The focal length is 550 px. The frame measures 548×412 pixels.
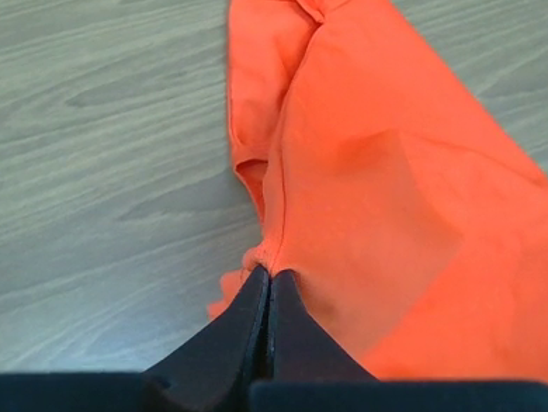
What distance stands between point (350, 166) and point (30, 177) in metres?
0.220

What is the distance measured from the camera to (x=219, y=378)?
0.251 feet

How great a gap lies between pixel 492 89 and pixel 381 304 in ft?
0.697

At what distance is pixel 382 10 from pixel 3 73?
29.0 centimetres

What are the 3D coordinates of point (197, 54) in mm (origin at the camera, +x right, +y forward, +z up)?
(-58, 419, 115)

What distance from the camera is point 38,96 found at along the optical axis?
0.395m

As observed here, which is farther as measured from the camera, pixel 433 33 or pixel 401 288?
pixel 433 33

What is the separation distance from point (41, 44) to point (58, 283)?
0.177 metres

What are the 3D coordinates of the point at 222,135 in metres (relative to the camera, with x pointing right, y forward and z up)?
(-0.037, 0.403, 0.051)

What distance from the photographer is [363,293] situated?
34.9cm

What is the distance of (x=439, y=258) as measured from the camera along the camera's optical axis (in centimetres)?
37.7

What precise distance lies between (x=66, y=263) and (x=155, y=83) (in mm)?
143

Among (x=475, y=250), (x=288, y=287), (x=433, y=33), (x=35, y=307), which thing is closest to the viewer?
(x=288, y=287)

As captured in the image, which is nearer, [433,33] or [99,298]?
[99,298]

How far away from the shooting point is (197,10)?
42.9 cm

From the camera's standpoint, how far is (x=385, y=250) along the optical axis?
0.360m

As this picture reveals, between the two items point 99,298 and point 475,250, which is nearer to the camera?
point 99,298

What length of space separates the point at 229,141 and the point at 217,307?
0.393 ft

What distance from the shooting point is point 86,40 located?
411mm

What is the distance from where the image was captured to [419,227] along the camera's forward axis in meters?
0.377

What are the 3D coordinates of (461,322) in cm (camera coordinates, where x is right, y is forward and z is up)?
(13.1, 37.8, -8.1)

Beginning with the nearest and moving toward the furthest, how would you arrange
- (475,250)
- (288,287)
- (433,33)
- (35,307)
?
1. (288,287)
2. (35,307)
3. (475,250)
4. (433,33)

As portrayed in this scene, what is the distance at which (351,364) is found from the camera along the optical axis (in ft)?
0.264
